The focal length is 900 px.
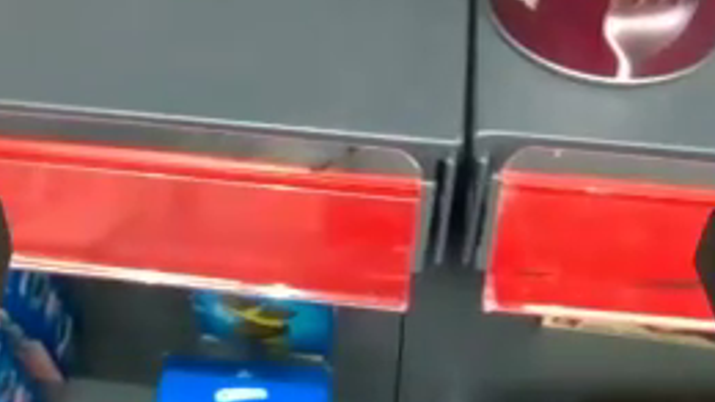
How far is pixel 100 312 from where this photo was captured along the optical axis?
0.659 m

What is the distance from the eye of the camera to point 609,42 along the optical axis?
0.768 feet

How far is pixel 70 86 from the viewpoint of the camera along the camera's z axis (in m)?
0.245

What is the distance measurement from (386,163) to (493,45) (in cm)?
5.0

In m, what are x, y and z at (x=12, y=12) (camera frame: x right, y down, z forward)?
(-0.102, -0.055, 0.261)

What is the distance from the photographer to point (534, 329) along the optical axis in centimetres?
65.8

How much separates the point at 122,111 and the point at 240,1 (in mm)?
51

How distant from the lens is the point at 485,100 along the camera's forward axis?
24.2cm

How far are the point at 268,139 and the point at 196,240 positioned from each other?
0.035 meters

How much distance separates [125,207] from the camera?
0.795 ft

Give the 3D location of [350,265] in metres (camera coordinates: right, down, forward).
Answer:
(-0.002, 0.018, 0.244)

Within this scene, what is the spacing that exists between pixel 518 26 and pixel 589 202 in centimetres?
5.2

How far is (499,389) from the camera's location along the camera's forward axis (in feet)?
2.071

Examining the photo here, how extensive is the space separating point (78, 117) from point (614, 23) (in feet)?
0.460

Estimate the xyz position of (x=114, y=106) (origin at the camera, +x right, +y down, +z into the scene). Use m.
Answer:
(-0.066, -0.026, 0.241)

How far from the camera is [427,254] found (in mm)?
247

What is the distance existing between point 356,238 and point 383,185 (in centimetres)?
1.7

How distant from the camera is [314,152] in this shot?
23.5 centimetres
